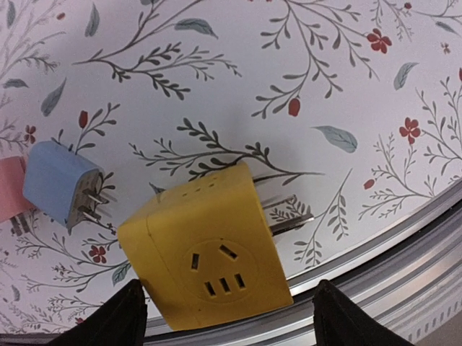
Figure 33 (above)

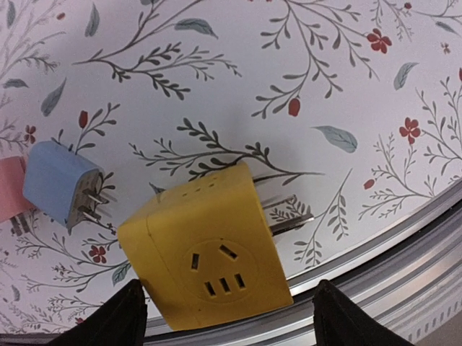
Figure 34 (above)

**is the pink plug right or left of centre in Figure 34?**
left

